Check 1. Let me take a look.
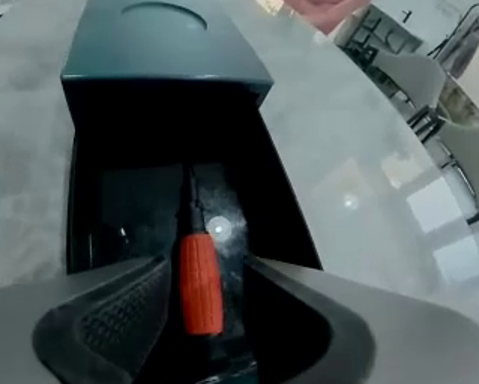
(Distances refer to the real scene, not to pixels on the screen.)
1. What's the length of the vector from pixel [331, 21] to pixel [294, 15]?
27.6 inches or so.
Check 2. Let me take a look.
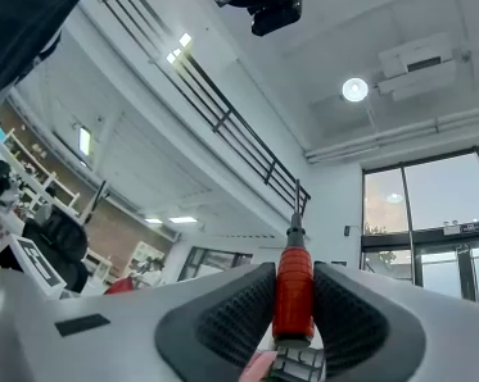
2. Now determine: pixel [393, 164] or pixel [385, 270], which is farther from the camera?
Pixel [393, 164] is more distant.
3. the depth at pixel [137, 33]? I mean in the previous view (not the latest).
Pixel [137, 33] sits about 5.3 inches away.
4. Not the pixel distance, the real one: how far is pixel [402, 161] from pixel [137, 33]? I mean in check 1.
Estimated: 15.2 inches.
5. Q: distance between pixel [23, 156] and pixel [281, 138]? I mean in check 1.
I'd say 9.7 inches.
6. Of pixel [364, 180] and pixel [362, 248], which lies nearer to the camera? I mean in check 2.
Pixel [362, 248], I think.
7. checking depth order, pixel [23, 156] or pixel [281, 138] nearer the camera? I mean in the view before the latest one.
Pixel [23, 156] is nearer the lens.
